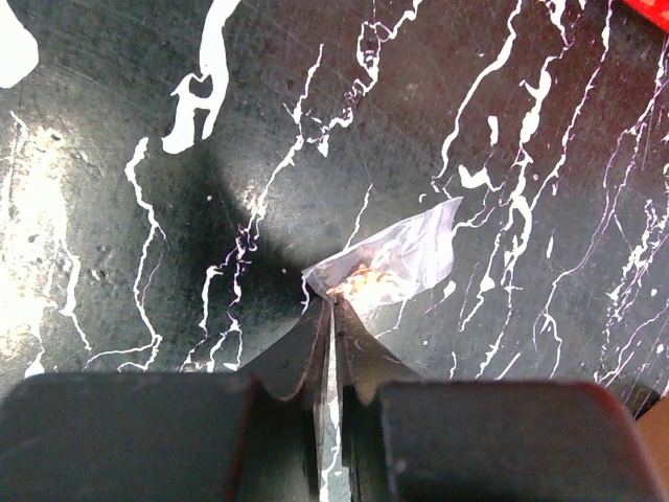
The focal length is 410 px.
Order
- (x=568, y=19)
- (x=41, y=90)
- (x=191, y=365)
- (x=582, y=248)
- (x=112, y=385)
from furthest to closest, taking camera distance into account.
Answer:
(x=582, y=248)
(x=568, y=19)
(x=191, y=365)
(x=41, y=90)
(x=112, y=385)

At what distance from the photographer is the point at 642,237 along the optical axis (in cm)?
22.2

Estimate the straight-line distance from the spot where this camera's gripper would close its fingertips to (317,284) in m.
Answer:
0.010

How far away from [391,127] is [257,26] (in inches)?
2.15

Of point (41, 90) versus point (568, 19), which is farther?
point (568, 19)

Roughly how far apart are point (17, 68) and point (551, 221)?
204 millimetres

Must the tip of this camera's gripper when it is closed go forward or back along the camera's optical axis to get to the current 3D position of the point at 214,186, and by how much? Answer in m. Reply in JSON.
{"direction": "back", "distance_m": 0.022}

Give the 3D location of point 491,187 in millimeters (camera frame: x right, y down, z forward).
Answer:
(65, -28, 171)

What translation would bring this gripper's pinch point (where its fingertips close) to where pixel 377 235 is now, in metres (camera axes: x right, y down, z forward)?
(0.018, -0.027, 0.006)

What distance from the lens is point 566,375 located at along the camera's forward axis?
229 mm

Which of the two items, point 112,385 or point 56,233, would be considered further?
point 56,233

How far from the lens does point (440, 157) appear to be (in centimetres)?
15.7

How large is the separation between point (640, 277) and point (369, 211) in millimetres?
183

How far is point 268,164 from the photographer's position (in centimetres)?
13.2

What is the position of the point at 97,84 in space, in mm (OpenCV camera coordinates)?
(-64, -46, 108)

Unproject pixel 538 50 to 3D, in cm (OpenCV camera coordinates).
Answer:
(8.1, -8.2, 16.1)

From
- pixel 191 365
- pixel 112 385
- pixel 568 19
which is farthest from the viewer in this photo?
pixel 568 19

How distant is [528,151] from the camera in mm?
173

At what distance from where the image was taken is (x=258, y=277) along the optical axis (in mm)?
141

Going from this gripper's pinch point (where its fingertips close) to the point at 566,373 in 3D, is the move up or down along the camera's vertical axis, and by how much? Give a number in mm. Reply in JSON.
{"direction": "down", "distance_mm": 48}

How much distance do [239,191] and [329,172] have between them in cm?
3.2

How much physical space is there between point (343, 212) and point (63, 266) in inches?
3.51

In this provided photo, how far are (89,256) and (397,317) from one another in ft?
0.373

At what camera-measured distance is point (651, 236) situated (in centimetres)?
22.5

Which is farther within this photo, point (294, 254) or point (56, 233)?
point (294, 254)

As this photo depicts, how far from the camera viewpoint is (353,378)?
0.249 feet

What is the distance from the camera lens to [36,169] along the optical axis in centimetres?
10.8
